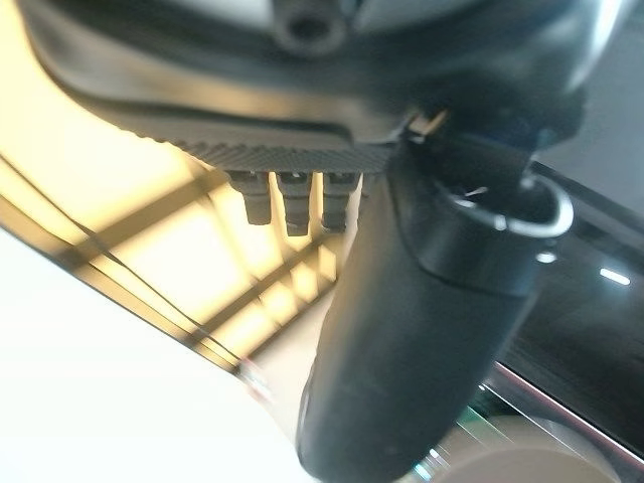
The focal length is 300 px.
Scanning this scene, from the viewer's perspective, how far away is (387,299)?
0.062 metres

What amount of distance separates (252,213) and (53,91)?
1.619 feet

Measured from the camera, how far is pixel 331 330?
8.2cm

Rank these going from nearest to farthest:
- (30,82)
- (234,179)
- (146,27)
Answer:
(146,27) → (234,179) → (30,82)

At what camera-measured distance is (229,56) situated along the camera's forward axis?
1.75 inches

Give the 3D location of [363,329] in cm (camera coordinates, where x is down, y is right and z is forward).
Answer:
(1.6, 0.6, 6.8)

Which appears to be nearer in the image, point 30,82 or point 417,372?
point 417,372

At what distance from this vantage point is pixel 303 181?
4.81 inches

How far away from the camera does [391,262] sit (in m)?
0.059

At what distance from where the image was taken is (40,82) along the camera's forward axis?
1.323 feet

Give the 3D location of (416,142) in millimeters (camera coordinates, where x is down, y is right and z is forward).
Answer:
(-20, 14, 55)

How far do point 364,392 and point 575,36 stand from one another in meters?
0.077

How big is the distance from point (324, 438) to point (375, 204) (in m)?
0.074

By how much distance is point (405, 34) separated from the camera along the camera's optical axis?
4.3cm

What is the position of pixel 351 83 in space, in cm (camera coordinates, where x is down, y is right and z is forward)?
(-2.7, 0.2, 4.7)

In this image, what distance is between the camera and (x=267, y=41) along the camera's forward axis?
1.70 inches

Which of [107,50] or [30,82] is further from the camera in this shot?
[30,82]

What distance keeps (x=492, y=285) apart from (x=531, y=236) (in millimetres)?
10

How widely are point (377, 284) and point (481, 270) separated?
0.77 inches

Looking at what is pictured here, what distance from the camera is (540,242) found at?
0.051 meters

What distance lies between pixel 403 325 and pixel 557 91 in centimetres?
4.7

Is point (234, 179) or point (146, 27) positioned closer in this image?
point (146, 27)

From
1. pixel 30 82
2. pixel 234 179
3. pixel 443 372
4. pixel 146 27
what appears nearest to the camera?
pixel 146 27
